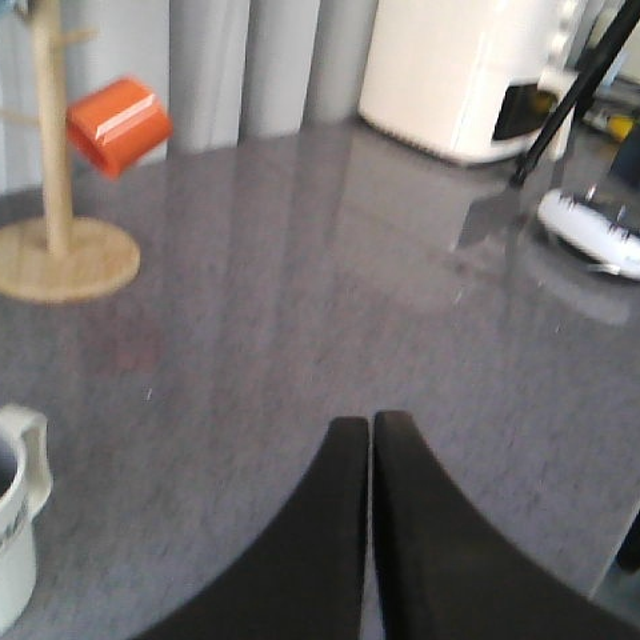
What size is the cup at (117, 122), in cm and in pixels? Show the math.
Physical size ≈ 7.6 cm
Endpoints: (80, 151), (154, 94)
Apparent size = √((154 − 80)² + (151 − 94)²) = 93 px
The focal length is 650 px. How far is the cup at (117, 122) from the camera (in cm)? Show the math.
Distance = focal length × physical size / apparent size = 650 × 7.6 / 93 = 53.1 cm
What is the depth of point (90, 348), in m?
0.501
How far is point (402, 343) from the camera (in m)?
0.584
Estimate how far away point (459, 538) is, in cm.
7.4
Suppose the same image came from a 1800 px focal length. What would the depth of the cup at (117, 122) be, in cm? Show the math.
Distance = focal length × physical size / apparent size = 1800 × 7.6 / 93 = 147.1 cm
